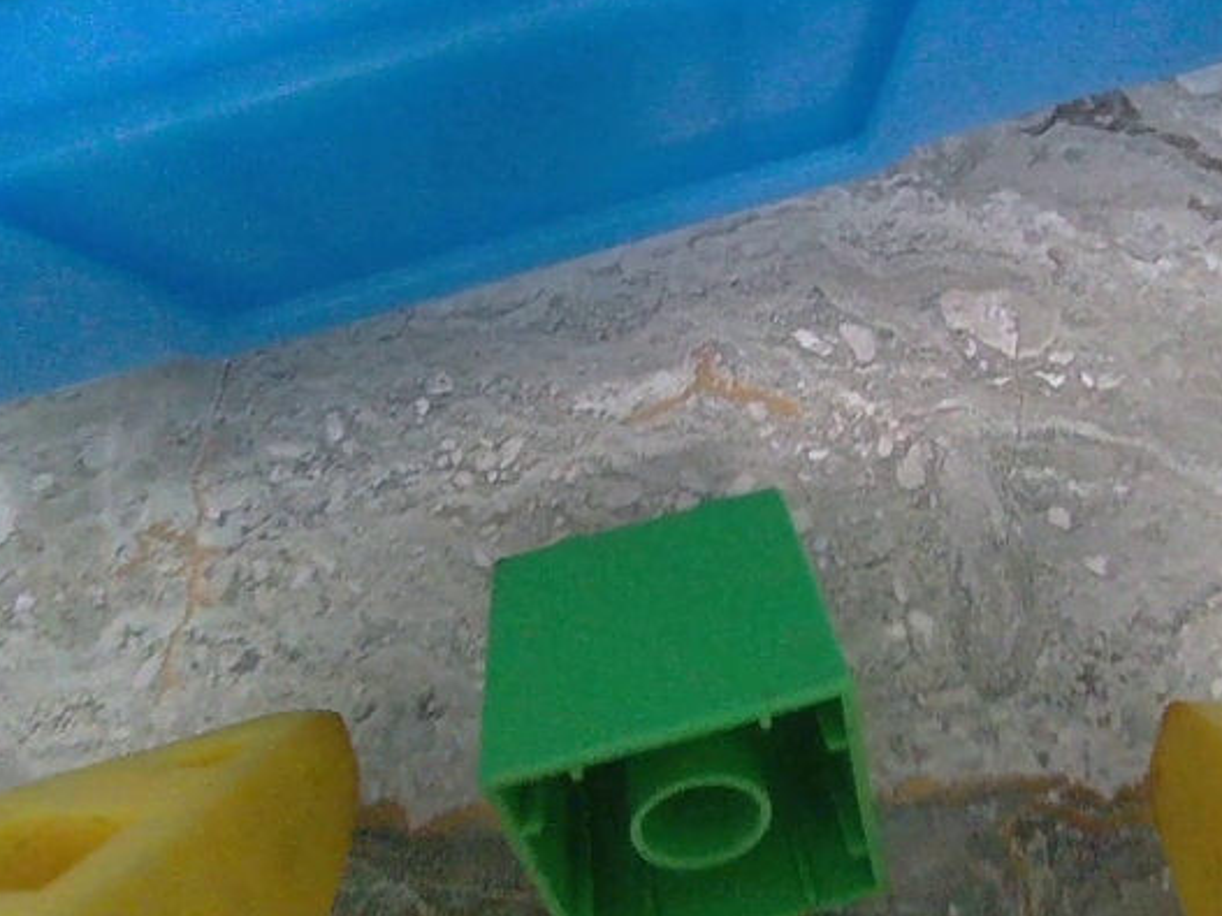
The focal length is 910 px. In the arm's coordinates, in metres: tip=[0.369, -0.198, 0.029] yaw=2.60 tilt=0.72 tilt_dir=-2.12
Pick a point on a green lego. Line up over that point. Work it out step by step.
Green lego: at (680, 720)
Going straight down, the gripper lands at: (747, 758)
Offset right in the image ≈ -0.005 m
Offset up in the image ≈ 0.005 m
Image right, in the arm's axes = (cos(yaw), sin(yaw)) = (cos(2.60), sin(2.60)) = (-0.857, 0.516)
Image up, in the arm's axes = (-sin(yaw), cos(yaw)) = (-0.516, -0.857)
Move = offset right × image right + offset up × image up = -0.005 × (-0.857, 0.516) + 0.005 × (-0.516, -0.857) = (0.002, -0.007) m
Target = tip + move = (0.369, -0.198) + (0.002, -0.007) = (0.371, -0.205) m
Length of the move = √(0.002² + (-0.007)²) = 0.007 m
Lined up before moving (within 0.02 m)? 0.007 < 0.02, so yes
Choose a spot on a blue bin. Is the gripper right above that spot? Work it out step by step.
Blue bin: at (562, 68)
Going straight down, the gripper lands at: (747, 758)
Offset right in the image ≈ -0.015 m
Offset up in the image ≈ 0.054 m
Image right, in the arm's axes = (cos(yaw), sin(yaw)) = (cos(2.60), sin(2.60)) = (-0.857, 0.516)
Image up, in the arm's axes = (-sin(yaw), cos(yaw)) = (-0.516, -0.857)
Move = offset right × image right + offset up × image up = -0.015 × (-0.857, 0.516) + 0.054 × (-0.516, -0.857) = (-0.015, -0.054) m
Target = tip + move = (0.369, -0.198) + (-0.015, -0.054) = (0.354, -0.252) m
Length of the move = √((-0.015)² + (-0.054)²) = 0.056 m
Lined up (within 0.02 m)? 0.056 ≥ 0.02, so no
